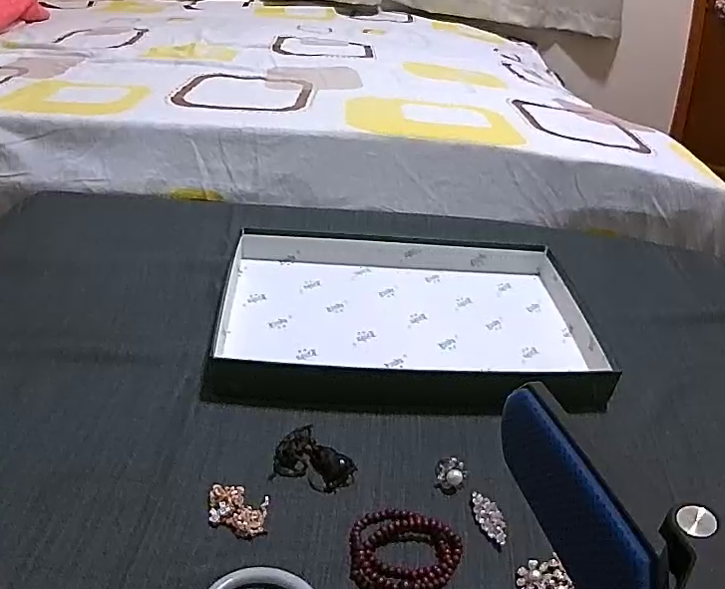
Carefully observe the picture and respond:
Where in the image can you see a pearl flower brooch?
(553, 586)

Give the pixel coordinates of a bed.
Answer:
[209, 116]

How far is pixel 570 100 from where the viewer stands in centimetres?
119.3

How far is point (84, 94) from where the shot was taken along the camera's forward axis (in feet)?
2.923

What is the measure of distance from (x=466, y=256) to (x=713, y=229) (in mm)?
490

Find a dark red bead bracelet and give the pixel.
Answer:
(406, 549)

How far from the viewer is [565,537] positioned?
93 millimetres

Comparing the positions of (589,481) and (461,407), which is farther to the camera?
(461,407)

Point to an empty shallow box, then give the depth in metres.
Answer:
(249, 275), 0.595 metres

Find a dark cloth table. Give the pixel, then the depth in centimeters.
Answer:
(70, 335), 48.0 centimeters

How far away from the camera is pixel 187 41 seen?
1.309 metres

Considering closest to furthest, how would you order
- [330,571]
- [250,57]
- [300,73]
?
[330,571]
[300,73]
[250,57]

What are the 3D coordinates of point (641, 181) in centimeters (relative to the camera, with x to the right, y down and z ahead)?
(40.9, -14.8, 81.6)

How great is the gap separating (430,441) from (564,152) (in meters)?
0.536

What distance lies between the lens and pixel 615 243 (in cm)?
79.0

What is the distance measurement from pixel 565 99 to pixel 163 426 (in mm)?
1073

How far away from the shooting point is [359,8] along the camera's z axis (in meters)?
1.961

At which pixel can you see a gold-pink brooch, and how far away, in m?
(239, 509), 0.364 m

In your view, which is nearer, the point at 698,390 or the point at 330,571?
the point at 330,571

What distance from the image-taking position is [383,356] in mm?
518

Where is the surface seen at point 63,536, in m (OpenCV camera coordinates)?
(-0.173, 0.153, 0.321)

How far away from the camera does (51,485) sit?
1.152 ft

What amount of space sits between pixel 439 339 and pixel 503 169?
349 millimetres
